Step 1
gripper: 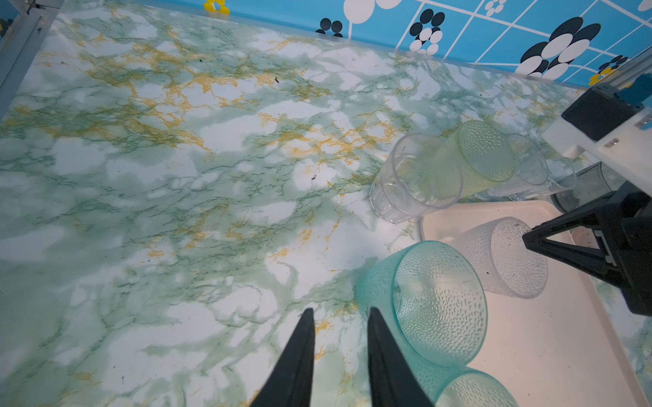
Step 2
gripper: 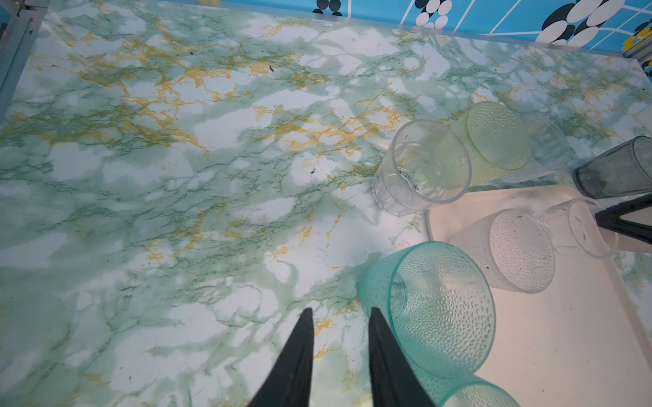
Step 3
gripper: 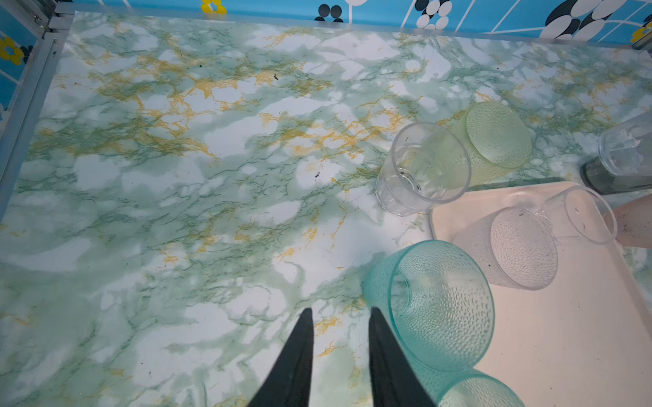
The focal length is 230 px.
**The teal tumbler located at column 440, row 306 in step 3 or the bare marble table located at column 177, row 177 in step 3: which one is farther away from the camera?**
the bare marble table

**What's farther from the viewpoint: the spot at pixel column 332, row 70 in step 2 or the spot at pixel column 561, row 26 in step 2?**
the spot at pixel column 561, row 26 in step 2

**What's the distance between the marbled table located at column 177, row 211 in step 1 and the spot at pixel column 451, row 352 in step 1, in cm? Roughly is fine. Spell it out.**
twenty-eight centimetres

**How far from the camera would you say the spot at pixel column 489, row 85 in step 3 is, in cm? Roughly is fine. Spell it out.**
forty centimetres

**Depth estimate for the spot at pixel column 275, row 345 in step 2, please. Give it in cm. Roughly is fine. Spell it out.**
twenty-two centimetres

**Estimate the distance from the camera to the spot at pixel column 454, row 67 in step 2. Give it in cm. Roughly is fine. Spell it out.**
forty centimetres

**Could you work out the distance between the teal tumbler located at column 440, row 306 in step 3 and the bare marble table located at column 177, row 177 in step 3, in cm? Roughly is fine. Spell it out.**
thirty-two centimetres

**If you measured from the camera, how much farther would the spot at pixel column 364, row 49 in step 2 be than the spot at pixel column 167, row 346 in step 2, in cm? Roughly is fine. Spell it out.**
seventeen centimetres

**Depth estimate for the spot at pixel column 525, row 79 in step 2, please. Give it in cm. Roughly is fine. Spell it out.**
forty-three centimetres

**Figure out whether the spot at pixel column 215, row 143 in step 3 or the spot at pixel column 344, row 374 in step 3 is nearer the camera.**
the spot at pixel column 344, row 374 in step 3

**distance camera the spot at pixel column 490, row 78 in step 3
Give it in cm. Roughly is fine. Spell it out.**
forty-one centimetres

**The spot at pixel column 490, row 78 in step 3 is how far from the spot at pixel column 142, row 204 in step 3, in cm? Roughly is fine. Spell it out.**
fifty-five centimetres

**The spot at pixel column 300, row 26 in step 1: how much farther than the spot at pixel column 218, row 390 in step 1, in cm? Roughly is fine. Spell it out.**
twenty-two centimetres

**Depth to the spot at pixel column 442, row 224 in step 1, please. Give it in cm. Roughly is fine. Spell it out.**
thirty-three centimetres

